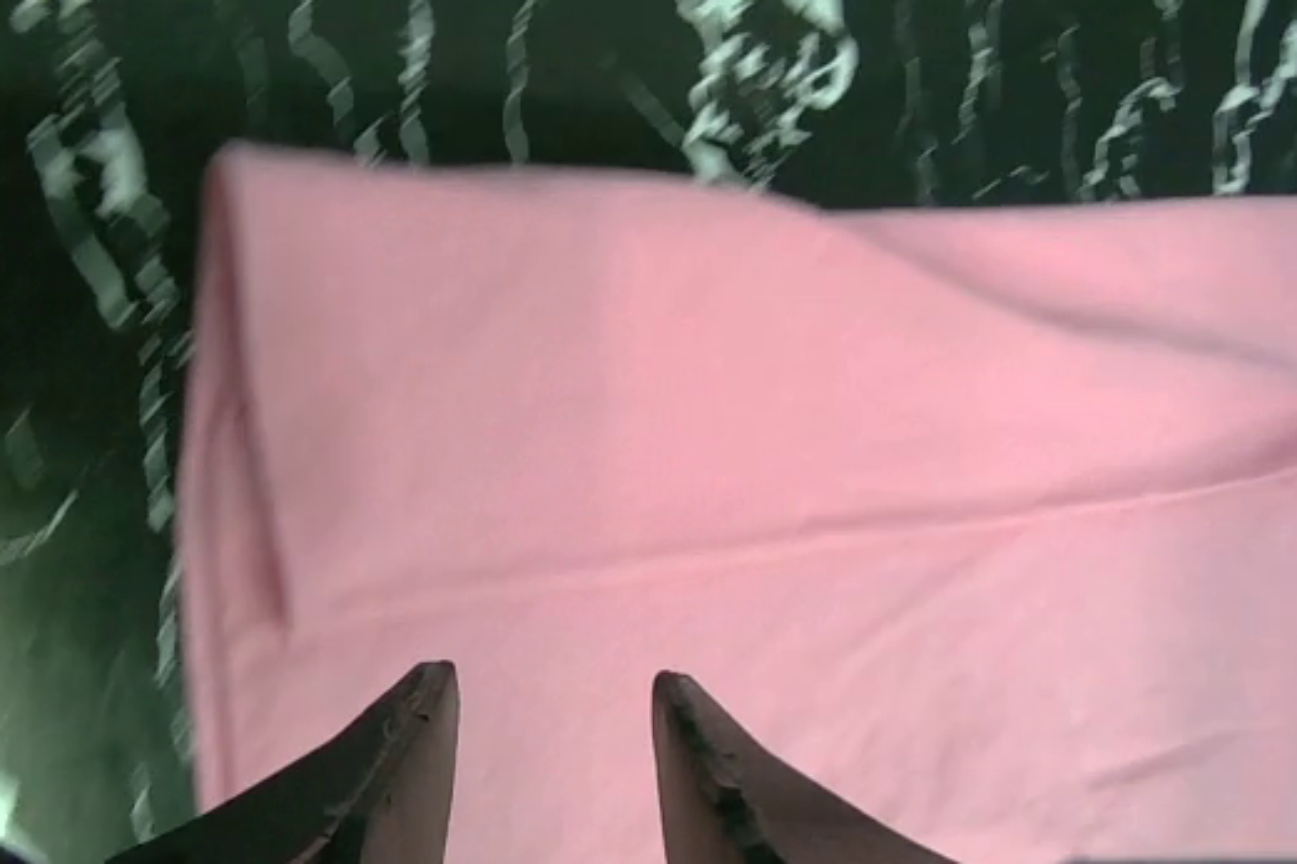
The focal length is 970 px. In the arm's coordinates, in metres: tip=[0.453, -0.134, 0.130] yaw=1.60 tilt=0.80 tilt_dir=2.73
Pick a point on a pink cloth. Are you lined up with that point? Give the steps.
Pink cloth: pixel (979, 499)
Going straight down, the gripper lands at: (379, 573)
Gap right in the image ≈ 0.208 m
Gap up in the image ≈ 0.015 m
Image right, in the arm's axes = (cos(yaw), sin(yaw)) = (cos(1.60), sin(1.60)) = (-0.029, 1.000)
Image up, in the arm's axes = (-sin(yaw), cos(yaw)) = (-1.000, -0.029)
Move = gap right * image right + gap up * image up = 0.208 * (-0.029, 1.000) + 0.015 * (-1.000, -0.029) = (-0.021, 0.208) m
New position = tip + move = (0.453, -0.134) + (-0.021, 0.208) = (0.432, 0.074) m
Length of the move = sqrt((-0.021)^2 + 0.208^2) = 0.209 m
Lined up (within 0.02 m)? 0.209 >= 0.02, so no
